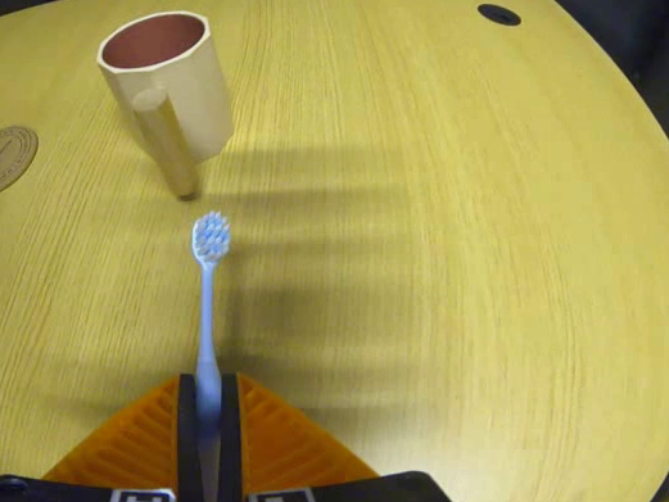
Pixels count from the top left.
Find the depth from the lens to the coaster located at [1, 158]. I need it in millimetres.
279

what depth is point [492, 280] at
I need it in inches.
10.1

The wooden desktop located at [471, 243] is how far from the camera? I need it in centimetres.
26.7

